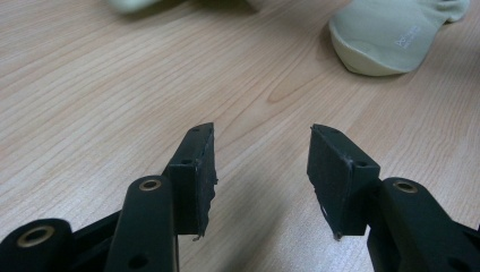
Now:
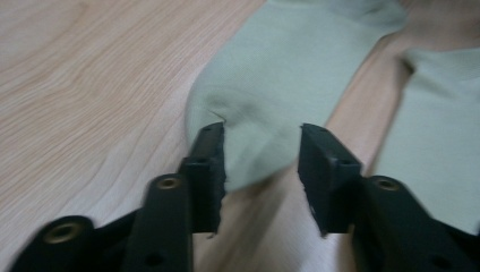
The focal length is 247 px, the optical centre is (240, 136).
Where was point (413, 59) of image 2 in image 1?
out of view
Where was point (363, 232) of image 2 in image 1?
on the gripper
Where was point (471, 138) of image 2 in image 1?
[402, 15]
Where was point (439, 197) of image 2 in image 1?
[378, 31]
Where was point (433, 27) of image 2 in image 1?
out of view
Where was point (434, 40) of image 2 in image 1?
out of view
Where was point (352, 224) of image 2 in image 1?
on the gripper
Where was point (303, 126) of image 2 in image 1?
on the gripper
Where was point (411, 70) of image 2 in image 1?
out of view
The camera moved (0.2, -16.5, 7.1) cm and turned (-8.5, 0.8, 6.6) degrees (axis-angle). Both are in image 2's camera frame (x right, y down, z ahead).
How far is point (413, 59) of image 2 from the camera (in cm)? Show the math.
Same point in image 1: out of view, so can't triangulate
Depth ≈ 16.3 cm
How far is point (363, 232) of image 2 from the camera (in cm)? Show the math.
Same point in image 1: it moves with the camera, so can't triangulate
Depth ≈ 6.9 cm
